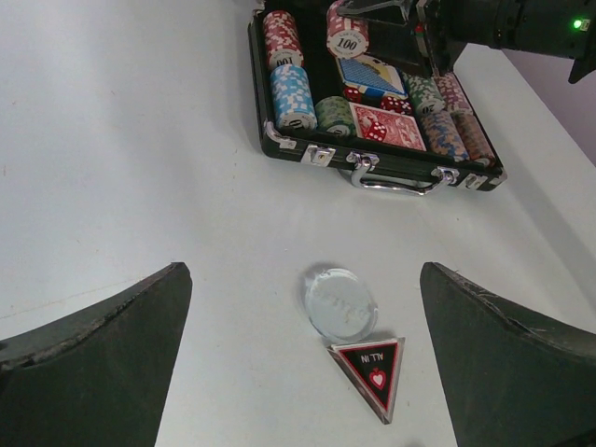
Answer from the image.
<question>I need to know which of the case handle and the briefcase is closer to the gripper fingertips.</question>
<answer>The case handle</answer>
